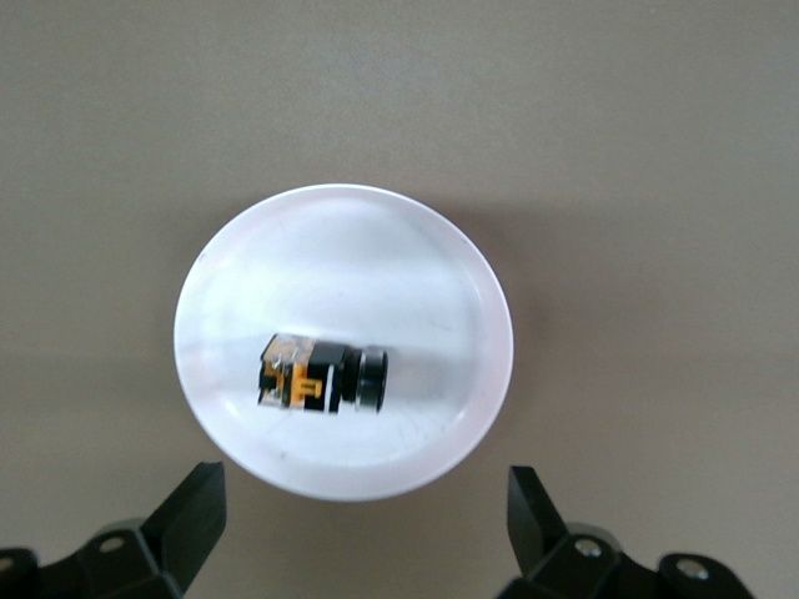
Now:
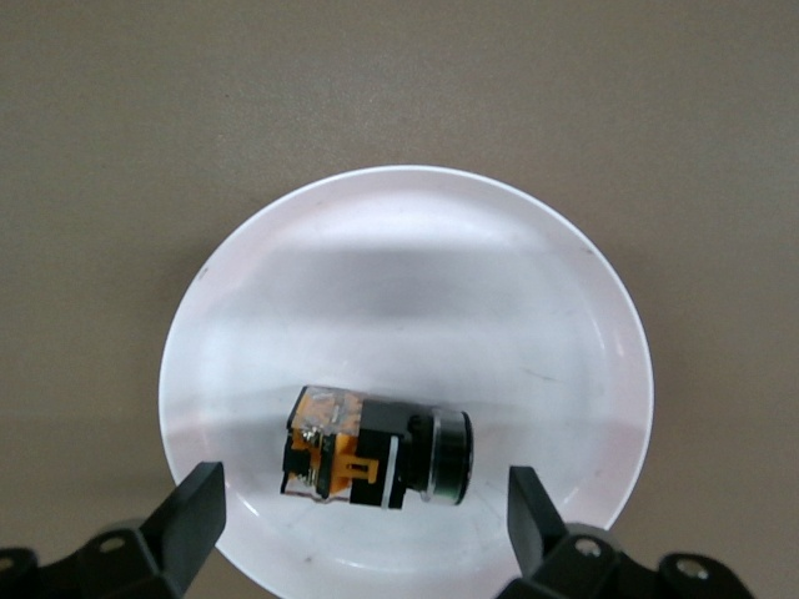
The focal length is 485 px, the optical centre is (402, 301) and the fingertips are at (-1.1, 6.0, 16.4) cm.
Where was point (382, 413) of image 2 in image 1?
[326, 351]
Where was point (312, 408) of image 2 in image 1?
[279, 348]
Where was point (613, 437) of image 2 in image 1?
[491, 370]
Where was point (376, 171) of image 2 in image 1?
[319, 188]
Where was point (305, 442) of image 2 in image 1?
[272, 370]
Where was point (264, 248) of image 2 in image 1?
[243, 239]
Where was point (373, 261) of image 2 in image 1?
[321, 246]
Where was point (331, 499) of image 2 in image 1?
[291, 407]
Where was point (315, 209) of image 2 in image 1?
[277, 211]
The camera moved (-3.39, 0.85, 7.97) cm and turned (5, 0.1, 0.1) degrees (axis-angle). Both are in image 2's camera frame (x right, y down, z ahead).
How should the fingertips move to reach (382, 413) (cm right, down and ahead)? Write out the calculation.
In image 1: (326, 351)
Lens distortion: small
With the camera's turn undone = (326, 351) rotated by (-5, -0.1, -0.1) degrees = (324, 394)
Disparity in x = 324 − 382 = -58 px
Pixels from centre = 324 − 402 = -78 px
Depth = (focal length × move right − pixels from centre × move ahead) / disparity = (485 × (-3.39) − (-78) × 7.97) / (-58) = (-1644.15 − (-621.66)) / (-58) = -1022.49 / (-58) = 17.6 cm
Right of the camera = (x − centre x) × depth / focal length = (382 − 402) × 17.6 / 485 = -0.7 cm
Down from the camera = (y − centre y) × depth / focal length = (413 − 301) × 17.6 / 485 = 4.1 cm
Offset = (right, down, depth) − fingertips = (-0.7, 4.1, 17.6) − (-1.1, 6.0, 16.4) = (0.4, -1.9, 1.2) cm
Between the fingers? maybe
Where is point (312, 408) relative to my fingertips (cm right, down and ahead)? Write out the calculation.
In image 1: (279, 348)
Lens distortion: small
With the camera's turn undone = (279, 348) rotated by (-5, -0.1, -0.1) degrees = (277, 391)
Disparity in x = 277 − 312 = -35 px
Pixels from centre = 277 − 402 = -125 px
Depth = (focal length × move right − pixels from centre × move ahead) / disparity = (485 × (-3.39) − (-125) × 7.97) / (-35) = (-1644.15 − (-996.25)) / (-35) = -647.9 / (-35) = 18.5 cm
Right of the camera = (x − centre x) × depth / focal length = (312 − 402) × 18.5 / 485 = -3.4 cm
Down from the camera = (y − centre y) × depth / focal length = (408 − 301) × 18.5 / 485 = 4.1 cm
Offset = (right, down, depth) − fingertips = (-3.4, 4.1, 18.5) − (-1.1, 6.0, 16.4) = (-2.3, -1.9, 2.1) cm
Between the fingers? no
